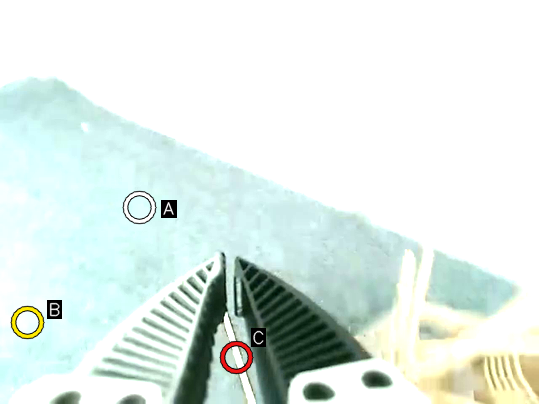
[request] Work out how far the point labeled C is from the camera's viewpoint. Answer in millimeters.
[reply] The picture puts the point labeled C at a depth of 390 mm.
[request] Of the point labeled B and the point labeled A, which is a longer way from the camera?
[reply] Between the point labeled B and the point labeled A, the more distant from the lens is the point labeled A.
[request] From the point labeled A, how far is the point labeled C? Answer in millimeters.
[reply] The distance separating the point labeled A and the point labeled C is roughly 214 mm.
